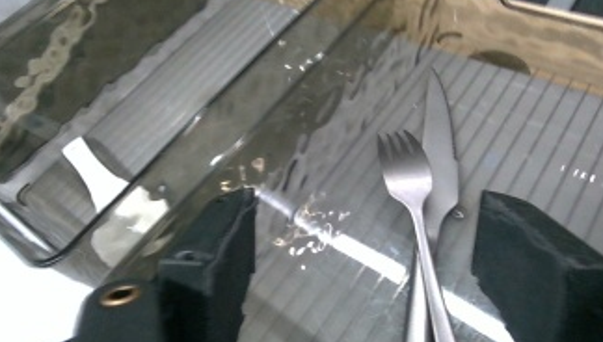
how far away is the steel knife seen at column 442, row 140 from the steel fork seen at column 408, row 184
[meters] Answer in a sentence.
In the real scene, the steel fork seen at column 408, row 184 and the steel knife seen at column 442, row 140 are separated by 0.038 m, point to point.
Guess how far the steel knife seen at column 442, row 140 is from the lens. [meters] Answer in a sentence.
The distance from the camera to the steel knife seen at column 442, row 140 is 0.232 m.
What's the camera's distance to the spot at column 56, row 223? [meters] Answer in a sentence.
The camera is separated from the spot at column 56, row 223 by 0.260 m.
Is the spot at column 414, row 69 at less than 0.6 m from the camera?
yep
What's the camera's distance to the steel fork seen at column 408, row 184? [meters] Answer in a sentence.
The steel fork seen at column 408, row 184 lies at roughly 0.217 m from the camera.
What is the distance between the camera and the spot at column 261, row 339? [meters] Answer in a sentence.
The range from the camera to the spot at column 261, row 339 is 0.192 m.
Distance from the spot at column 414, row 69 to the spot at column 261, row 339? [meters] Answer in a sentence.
The spot at column 261, row 339 and the spot at column 414, row 69 sit about 0.191 m from each other.
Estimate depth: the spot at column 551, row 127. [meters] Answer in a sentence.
The spot at column 551, row 127 sits 0.223 m from the camera.
